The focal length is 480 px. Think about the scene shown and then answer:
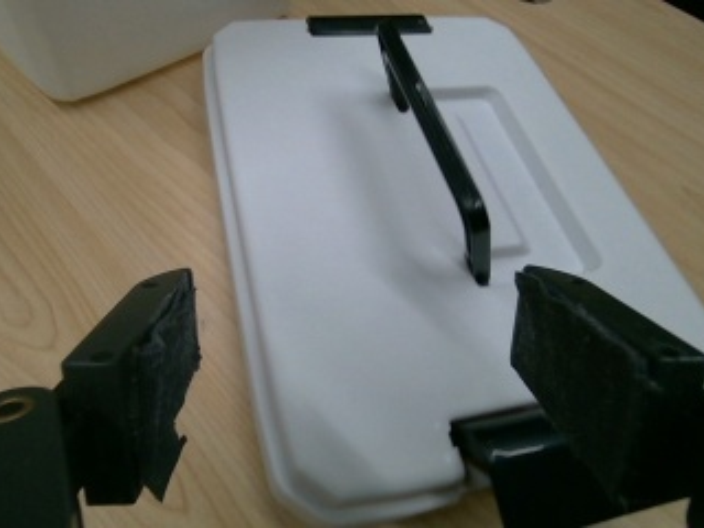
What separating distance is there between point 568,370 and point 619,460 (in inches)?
0.62

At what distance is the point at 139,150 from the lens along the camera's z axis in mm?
221

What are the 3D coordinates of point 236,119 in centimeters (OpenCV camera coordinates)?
(-5.1, -6.3, 20.6)

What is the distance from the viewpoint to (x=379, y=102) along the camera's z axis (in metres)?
0.23

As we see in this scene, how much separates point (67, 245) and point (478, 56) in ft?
0.74

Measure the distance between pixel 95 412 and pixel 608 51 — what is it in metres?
0.39

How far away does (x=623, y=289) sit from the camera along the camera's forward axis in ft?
0.65

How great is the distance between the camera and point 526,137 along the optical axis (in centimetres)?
23.6

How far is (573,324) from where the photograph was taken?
8.3 cm

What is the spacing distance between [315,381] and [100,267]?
10.3cm

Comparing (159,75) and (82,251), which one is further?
(159,75)

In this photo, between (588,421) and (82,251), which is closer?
(588,421)

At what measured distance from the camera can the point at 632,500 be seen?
0.238 ft

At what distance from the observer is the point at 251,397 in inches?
6.25

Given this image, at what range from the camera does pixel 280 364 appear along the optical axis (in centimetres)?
15.3

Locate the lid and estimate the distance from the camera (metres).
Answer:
(377, 221), 0.191 metres

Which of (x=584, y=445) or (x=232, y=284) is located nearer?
(x=584, y=445)

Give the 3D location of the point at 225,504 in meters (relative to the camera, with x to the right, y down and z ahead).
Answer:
(-0.042, 0.080, 0.155)
